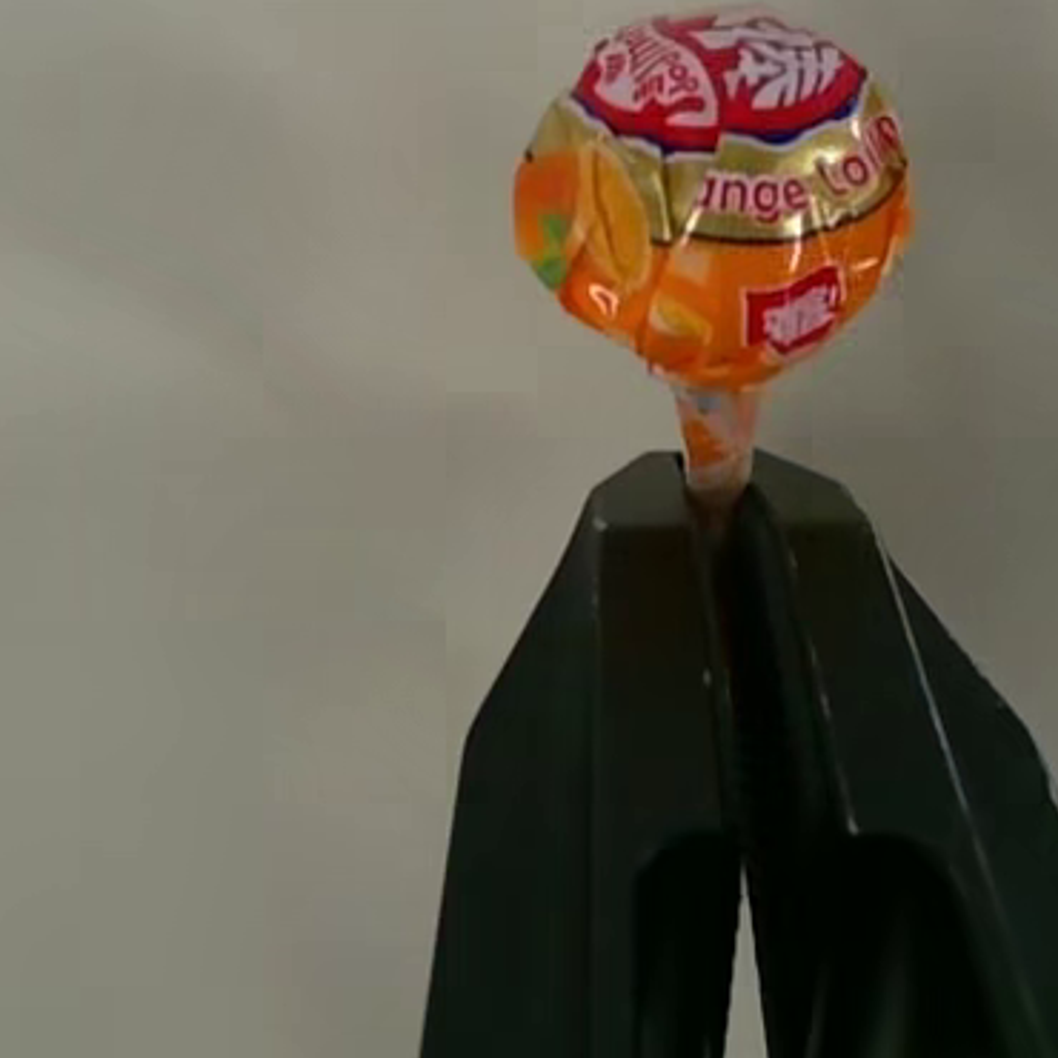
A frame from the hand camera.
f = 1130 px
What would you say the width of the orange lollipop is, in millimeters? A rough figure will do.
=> 27 mm
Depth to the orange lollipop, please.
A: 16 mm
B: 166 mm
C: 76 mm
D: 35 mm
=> C
